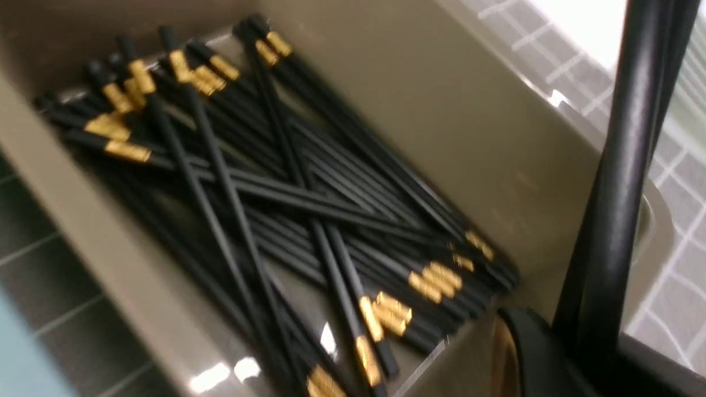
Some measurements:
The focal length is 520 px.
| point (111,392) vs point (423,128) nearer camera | Point (111,392) |
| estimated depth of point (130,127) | 28 cm |
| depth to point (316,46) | 35 cm |
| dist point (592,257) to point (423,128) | 24 cm |
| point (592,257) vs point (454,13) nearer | Point (592,257) |
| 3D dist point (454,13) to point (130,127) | 18 cm |
